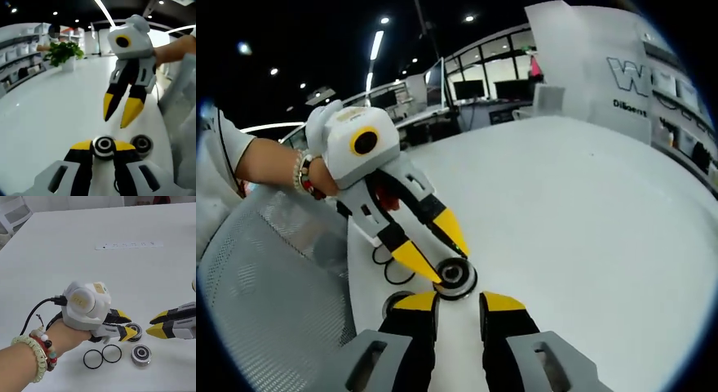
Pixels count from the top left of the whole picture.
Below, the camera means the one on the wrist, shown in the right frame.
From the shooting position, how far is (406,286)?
0.169 m

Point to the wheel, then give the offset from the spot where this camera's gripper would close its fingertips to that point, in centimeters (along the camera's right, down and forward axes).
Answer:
[455,277], offset (-0.7, 0.1, 2.2)

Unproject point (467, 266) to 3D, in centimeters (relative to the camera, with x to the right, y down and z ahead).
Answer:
(0.8, 5.5, 15.5)

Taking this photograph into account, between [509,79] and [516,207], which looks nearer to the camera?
[516,207]

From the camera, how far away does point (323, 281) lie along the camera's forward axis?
0.577 ft

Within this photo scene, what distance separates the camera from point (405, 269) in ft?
0.613

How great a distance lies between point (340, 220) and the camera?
0.978ft

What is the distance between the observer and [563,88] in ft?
3.797

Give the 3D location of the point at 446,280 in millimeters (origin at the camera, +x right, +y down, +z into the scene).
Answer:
(-12, 65, 146)

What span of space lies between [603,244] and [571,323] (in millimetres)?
110

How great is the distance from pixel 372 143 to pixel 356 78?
5.127 metres

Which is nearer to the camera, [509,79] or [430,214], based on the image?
[430,214]

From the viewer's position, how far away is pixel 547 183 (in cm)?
27.8

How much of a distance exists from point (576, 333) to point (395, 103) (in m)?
3.962

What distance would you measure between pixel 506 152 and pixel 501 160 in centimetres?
4.8

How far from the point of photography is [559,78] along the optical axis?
1.429 m

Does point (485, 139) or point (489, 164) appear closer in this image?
point (489, 164)

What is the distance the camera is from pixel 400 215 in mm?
278
